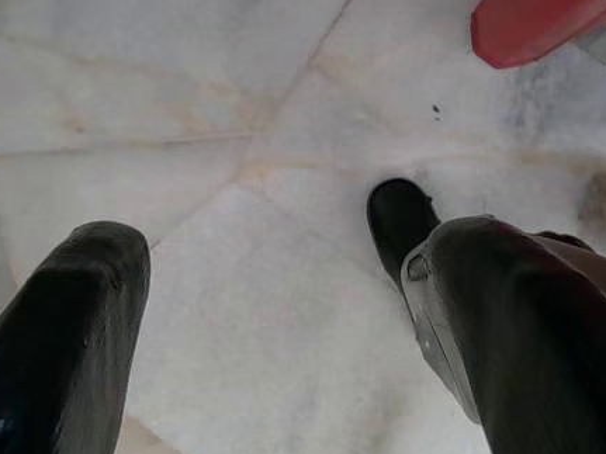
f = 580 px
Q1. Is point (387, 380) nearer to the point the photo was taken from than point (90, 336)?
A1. no

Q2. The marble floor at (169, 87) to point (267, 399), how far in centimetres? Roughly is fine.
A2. 38 cm

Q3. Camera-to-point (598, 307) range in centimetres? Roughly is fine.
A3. 7 cm

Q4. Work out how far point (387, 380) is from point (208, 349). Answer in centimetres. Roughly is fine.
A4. 21 cm

